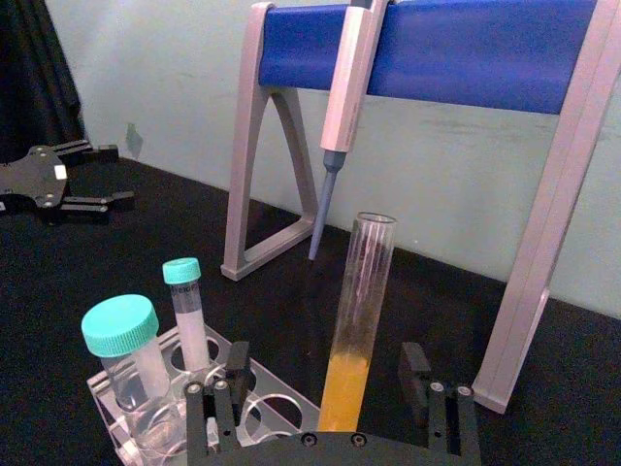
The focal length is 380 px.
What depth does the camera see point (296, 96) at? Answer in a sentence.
It's roughly 16.4 inches from the lens.
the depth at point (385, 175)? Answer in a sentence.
It's 18.2 inches away.
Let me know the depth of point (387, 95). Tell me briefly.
Approximately 11.4 inches.
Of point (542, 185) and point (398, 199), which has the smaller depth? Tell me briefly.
Point (542, 185), I think.
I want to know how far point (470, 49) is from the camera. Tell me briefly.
Approximately 9.8 inches.
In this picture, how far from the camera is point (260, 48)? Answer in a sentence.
That's 14.0 inches.
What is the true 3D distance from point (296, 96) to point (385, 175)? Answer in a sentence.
The distance is about 5.5 inches.
